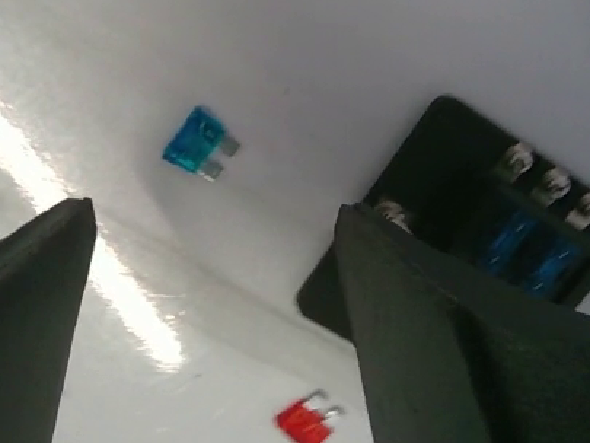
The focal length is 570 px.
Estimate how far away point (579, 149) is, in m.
0.18
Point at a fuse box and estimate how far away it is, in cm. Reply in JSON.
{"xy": [485, 213], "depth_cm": 17.5}
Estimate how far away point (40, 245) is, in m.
0.11
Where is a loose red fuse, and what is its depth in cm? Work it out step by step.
Location: (305, 423)
Opposite edges: (291, 439), (328, 399)
Apparent span = √((328 - 291)² + (439 - 399)²) = 54 px
Physical span ≈ 1.9 cm
Distance from the camera = focal length · physical span / apparent span = 570 · 1.9 / 54 = 20.1 cm
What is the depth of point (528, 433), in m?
0.06
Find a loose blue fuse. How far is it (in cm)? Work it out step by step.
Location: (198, 143)
Opposite edges: (185, 171), (221, 122)
Apparent span = √((221 - 185)² + (171 - 122)²) = 61 px
Physical span ≈ 1.9 cm
Distance from the camera = focal length · physical span / apparent span = 570 · 1.9 / 61 = 17.8 cm
